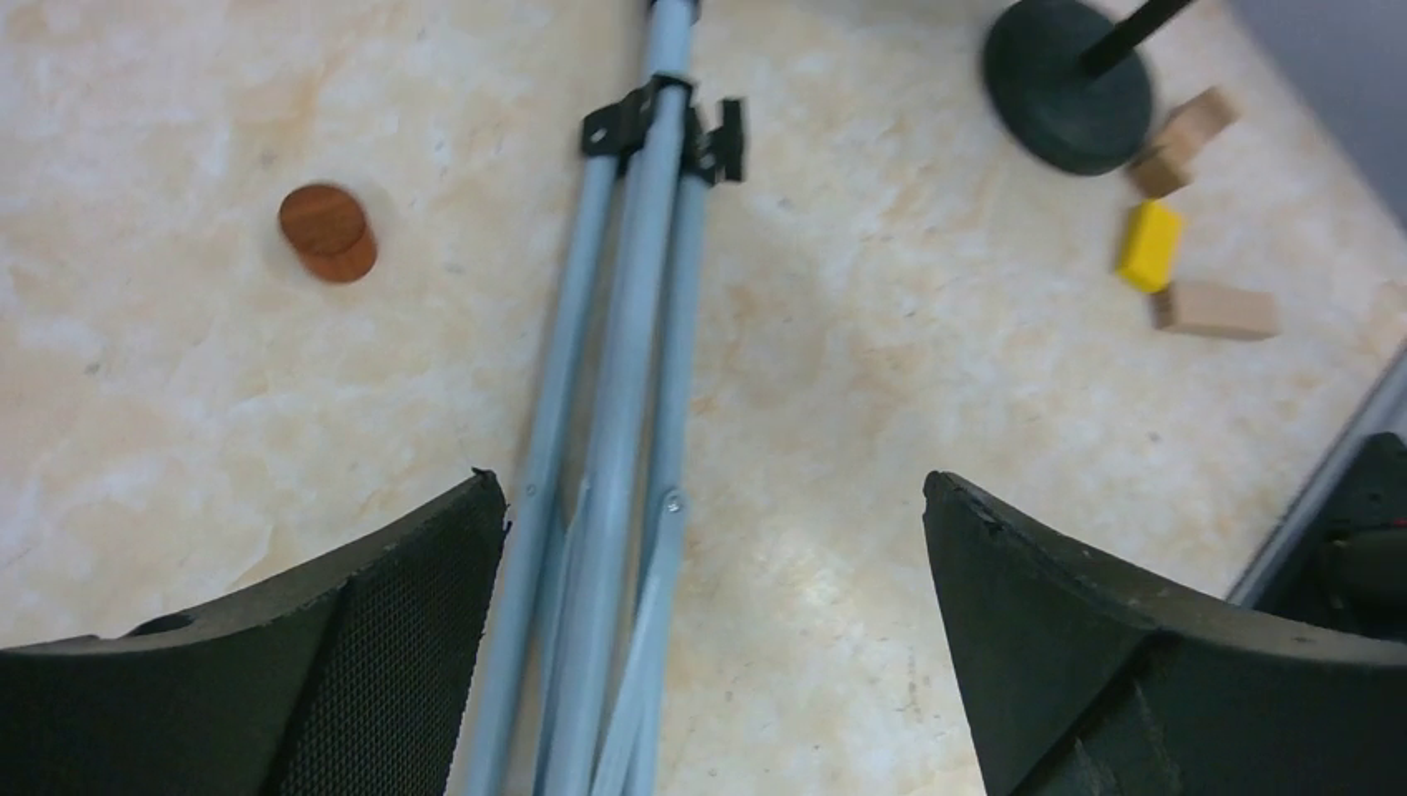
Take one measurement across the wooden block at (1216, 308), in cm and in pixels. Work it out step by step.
Physical size ≈ 3.2 cm
Opposite edges: (1212, 337), (1220, 283)
Apparent size = √((1220 − 1212)² + (337 − 283)²) = 55 px
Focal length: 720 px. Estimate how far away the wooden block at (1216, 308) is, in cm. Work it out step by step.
Distance = focal length × physical size ÷ apparent size = 720 × 3.2 ÷ 55 = 41.9 cm
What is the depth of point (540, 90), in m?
0.326
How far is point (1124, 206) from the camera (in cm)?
41.5
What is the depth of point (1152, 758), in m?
0.072
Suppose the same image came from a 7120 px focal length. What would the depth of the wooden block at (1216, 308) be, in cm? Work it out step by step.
Distance = focal length × physical size ÷ apparent size = 7120 × 3.2 ÷ 55 = 414.3 cm
